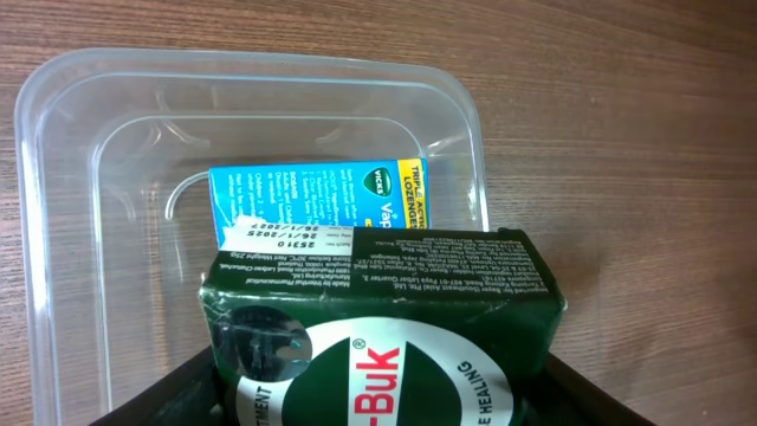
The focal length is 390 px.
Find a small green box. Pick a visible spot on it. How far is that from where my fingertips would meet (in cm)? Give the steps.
Where the fingertips would meet: at (376, 350), depth ~ 9.5 cm
Small green box: at (363, 315), depth ~ 6.5 cm
Forward = object depth - fingertip depth = 6.5 - 9.5 = -3.0 cm
Right of the fingertips ~ -0.2 cm
Down from the fingertips ~ -1.6 cm
Total distance = sqrt(forward**2 + right**2 + down**2) = sqrt((-3.0)**2 + (-0.2)**2 + (-1.6)**2) = 3.4 cm
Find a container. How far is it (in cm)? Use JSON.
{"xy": [135, 270], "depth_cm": 18.5}
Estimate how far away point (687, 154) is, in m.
0.329
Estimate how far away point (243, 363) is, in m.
0.070
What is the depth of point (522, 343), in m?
0.069
